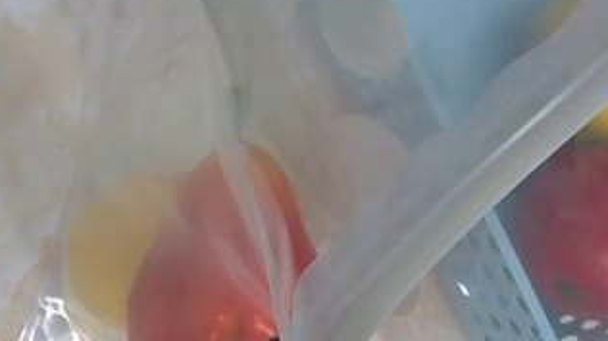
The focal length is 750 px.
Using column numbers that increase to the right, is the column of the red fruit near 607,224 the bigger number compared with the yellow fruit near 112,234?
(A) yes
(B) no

A

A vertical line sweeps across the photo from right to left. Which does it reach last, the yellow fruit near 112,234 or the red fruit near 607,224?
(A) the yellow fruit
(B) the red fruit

A

